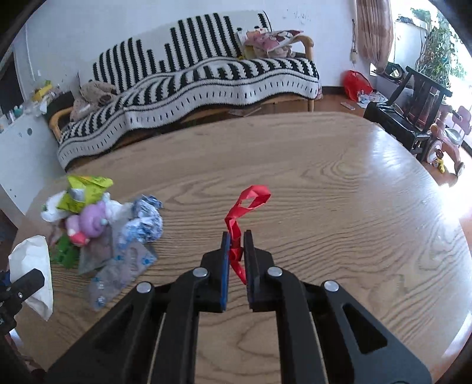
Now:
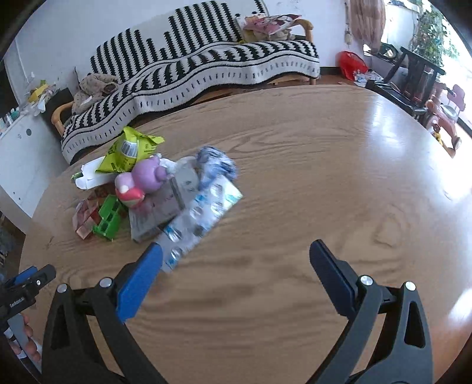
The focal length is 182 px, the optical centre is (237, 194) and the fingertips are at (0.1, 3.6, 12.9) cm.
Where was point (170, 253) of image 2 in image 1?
[98, 297]
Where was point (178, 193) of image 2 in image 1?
[112, 243]
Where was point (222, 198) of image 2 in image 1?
[137, 261]
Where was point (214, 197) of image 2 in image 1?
[130, 259]
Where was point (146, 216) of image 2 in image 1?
[91, 257]
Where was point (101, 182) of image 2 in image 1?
[62, 216]
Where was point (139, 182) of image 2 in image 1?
[83, 228]
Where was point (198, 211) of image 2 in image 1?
[117, 269]
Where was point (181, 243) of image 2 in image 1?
[104, 292]
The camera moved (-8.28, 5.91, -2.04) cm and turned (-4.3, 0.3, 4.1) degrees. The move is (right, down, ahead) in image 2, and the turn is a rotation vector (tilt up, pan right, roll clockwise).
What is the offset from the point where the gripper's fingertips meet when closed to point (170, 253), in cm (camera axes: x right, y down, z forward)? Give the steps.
Match in image 1: (98, 297)
Lens distortion: too large to triangulate
Estimated depth ≈ 15.9 cm
Right of the camera ≈ -6.4 cm
Down from the camera ≈ 5.7 cm
From the fingertips = (right, down, depth) - fingertips = (-6.4, 5.7, 15.9) - (0.1, 3.6, 12.9) = (-6.5, 2.1, 3.0) cm
Between the fingers? no
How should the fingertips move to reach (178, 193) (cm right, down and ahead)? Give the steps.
Match in image 1: (112, 243)
Lens distortion: too large to triangulate
Estimated depth ≈ 20.4 cm
Right of the camera ≈ -6.8 cm
Down from the camera ≈ -0.1 cm
From the fingertips = (right, down, depth) - fingertips = (-6.8, -0.1, 20.4) - (0.1, 3.6, 12.9) = (-6.9, -3.7, 7.5) cm
Between the fingers? no
